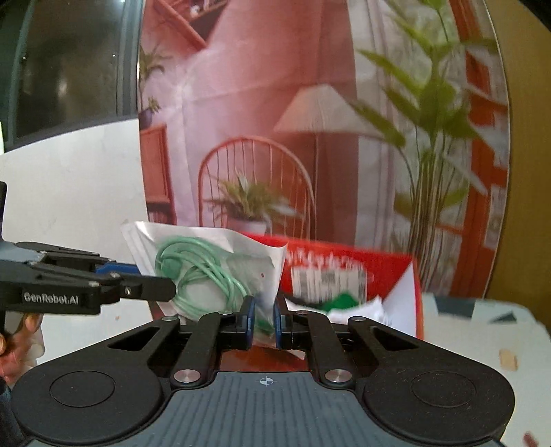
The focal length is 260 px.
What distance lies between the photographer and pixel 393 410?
1.64 inches

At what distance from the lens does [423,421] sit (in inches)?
1.41

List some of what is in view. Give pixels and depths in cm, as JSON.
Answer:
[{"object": "barcode label", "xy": [327, 280], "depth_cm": 41.4}]

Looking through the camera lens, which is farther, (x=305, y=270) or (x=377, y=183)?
(x=377, y=183)

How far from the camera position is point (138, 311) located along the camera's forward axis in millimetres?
454

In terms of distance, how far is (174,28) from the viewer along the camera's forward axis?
2.210 feet

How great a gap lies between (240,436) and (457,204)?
2.089ft

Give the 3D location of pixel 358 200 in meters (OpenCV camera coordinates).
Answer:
(0.232, -0.100, 0.609)

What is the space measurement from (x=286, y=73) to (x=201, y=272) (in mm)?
619

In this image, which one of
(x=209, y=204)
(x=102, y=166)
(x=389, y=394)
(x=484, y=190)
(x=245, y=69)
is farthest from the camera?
(x=102, y=166)

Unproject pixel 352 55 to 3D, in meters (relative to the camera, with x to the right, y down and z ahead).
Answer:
(0.208, -0.444, 0.474)

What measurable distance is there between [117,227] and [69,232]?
0.913ft

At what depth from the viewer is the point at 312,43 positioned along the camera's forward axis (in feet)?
1.660

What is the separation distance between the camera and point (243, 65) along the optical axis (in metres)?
0.619

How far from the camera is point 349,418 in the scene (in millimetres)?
42

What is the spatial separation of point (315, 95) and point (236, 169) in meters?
0.319

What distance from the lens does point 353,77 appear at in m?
0.496

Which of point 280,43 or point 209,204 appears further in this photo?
point 209,204
